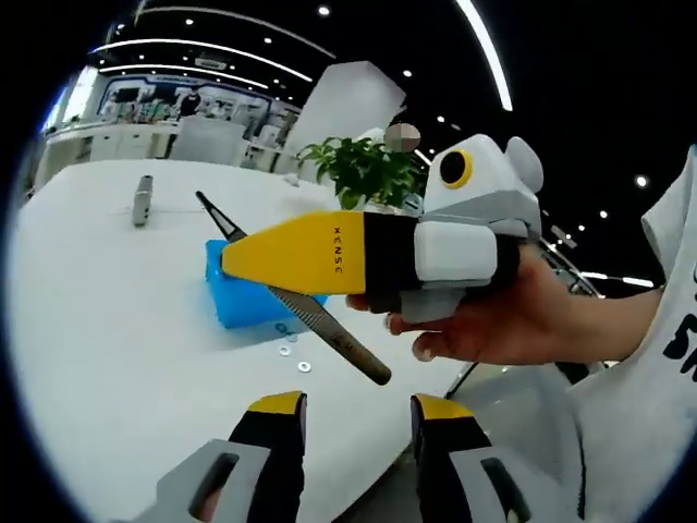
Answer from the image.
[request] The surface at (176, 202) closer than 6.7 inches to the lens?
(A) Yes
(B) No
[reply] (B)
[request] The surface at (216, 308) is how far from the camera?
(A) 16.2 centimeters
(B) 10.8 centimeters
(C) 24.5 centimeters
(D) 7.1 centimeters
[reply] (C)
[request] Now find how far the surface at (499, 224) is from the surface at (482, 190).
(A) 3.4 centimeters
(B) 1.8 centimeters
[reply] (A)
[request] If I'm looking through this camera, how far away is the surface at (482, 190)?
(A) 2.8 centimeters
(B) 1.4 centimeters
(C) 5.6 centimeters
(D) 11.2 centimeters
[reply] (D)
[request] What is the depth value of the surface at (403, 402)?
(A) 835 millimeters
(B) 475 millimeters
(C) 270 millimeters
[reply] (C)
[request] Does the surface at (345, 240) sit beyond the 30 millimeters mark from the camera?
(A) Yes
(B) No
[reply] (A)
